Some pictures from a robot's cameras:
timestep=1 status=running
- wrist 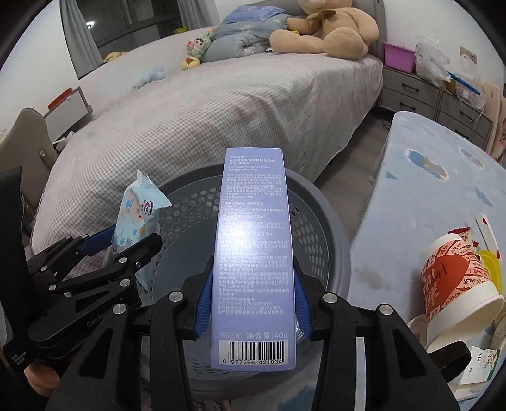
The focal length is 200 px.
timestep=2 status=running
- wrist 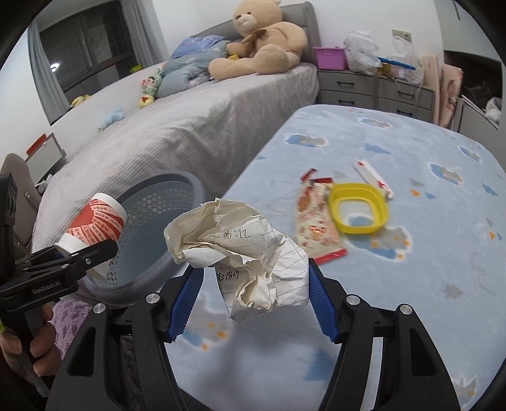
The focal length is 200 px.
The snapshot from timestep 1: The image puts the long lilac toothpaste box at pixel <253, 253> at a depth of 10.5 cm.
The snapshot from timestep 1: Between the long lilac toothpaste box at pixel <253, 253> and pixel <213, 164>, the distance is 17.6 cm.
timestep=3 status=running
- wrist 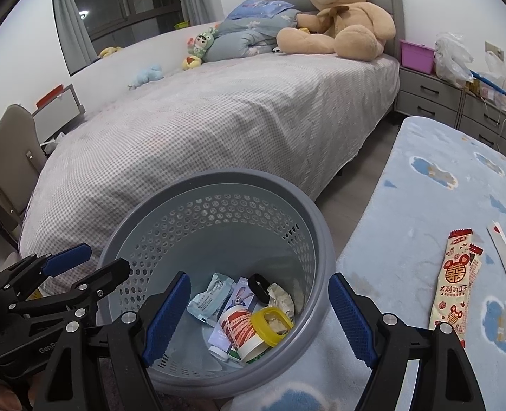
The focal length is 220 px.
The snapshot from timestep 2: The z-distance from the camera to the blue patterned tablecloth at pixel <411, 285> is 13.6 cm.
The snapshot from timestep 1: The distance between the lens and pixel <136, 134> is 27.8 cm.
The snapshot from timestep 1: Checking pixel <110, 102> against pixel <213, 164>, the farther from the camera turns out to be pixel <110, 102>.
